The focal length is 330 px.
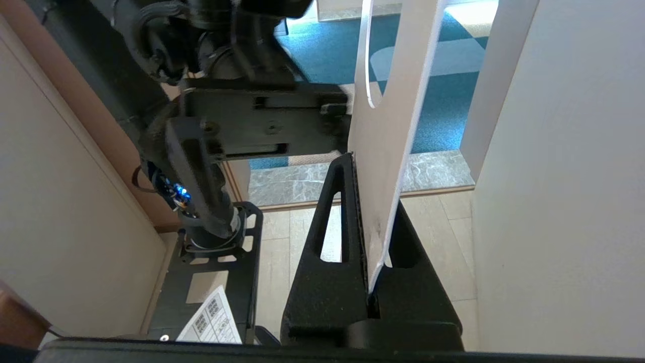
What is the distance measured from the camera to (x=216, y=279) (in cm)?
49.5

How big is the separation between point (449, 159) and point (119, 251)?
1302 mm

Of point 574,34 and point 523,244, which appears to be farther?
point 523,244

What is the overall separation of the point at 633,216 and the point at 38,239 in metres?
1.065

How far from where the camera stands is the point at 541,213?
63.4 cm

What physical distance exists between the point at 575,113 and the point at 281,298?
35.98 inches

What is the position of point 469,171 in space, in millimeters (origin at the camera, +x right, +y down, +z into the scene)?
(628, -44, 1368)

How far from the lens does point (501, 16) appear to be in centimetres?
103.2

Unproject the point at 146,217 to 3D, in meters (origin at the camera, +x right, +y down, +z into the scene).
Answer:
(-0.601, 0.124, 1.121)

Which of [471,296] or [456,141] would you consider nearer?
[471,296]

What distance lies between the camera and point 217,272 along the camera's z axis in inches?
19.83

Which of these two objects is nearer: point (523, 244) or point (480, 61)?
point (523, 244)

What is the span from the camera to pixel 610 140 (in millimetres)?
450

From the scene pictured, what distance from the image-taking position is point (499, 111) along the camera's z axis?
1068 mm

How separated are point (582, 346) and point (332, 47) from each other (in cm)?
227.2

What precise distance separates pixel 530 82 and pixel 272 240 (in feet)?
3.071

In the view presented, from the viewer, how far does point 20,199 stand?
26.97 inches

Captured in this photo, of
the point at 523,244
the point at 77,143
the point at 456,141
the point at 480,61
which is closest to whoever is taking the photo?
the point at 523,244

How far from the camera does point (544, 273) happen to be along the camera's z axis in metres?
0.588

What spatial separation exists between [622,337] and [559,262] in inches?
6.87

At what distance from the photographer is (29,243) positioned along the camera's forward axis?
70.4 cm

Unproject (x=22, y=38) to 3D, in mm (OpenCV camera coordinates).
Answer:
(-633, -305, 694)

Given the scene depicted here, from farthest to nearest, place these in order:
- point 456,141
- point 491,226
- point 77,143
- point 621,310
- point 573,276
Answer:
point 456,141 > point 491,226 > point 77,143 > point 573,276 > point 621,310
